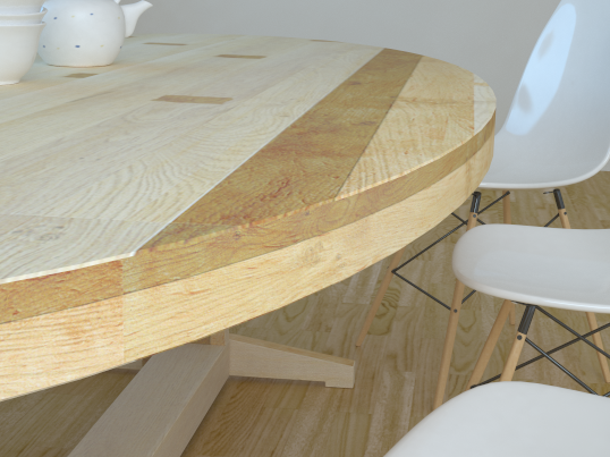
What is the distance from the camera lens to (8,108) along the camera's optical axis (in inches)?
45.8

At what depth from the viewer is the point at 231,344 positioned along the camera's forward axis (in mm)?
2235

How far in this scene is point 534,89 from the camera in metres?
2.40

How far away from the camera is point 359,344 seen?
8.06 feet

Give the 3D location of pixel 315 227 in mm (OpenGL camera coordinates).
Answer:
(8, 1, -731)

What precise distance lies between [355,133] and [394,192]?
22 cm

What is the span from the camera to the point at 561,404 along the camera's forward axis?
1.01 m

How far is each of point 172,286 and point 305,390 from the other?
1613 millimetres

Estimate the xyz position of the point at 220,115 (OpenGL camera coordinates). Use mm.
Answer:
(-96, 129, -1150)

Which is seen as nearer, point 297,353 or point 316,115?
point 316,115

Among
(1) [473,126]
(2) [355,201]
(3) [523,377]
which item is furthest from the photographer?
(3) [523,377]

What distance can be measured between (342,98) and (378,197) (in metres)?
0.54

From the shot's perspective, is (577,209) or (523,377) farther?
(577,209)

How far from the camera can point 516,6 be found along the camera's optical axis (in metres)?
4.55

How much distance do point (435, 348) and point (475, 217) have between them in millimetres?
459

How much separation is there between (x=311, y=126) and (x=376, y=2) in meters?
3.71

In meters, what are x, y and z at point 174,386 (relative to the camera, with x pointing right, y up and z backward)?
(-0.25, -0.30, -1.99)

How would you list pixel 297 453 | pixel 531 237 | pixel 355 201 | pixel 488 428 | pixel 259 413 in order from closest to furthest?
pixel 355 201 < pixel 488 428 < pixel 531 237 < pixel 297 453 < pixel 259 413

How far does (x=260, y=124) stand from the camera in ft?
3.58

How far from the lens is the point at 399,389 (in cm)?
221

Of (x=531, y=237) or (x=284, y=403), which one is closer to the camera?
(x=531, y=237)

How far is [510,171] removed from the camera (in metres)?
2.30
